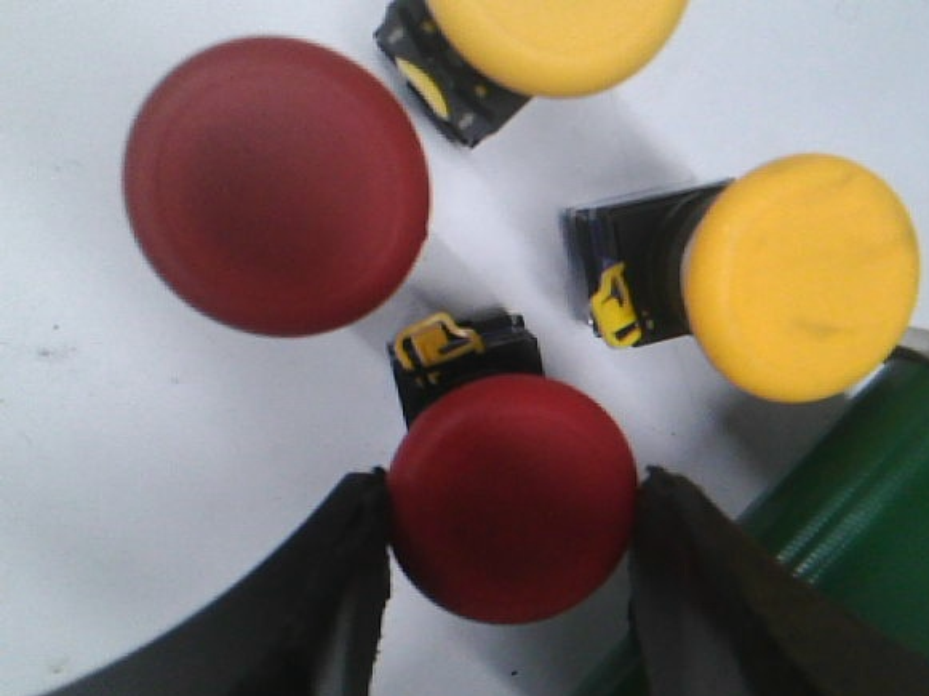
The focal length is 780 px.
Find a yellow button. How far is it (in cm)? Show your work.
Location: (801, 272)
Edge pixels: (700, 345), (904, 209)
Apparent span = √((904 - 700)² + (345 - 209)²) = 245 px
True span ≈ 3.7 cm
Depth = focal length · true span / apparent span = 780 · 3.7 / 245 = 11.8 cm
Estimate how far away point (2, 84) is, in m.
0.158
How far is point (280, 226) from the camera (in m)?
0.101
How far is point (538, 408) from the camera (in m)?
0.118
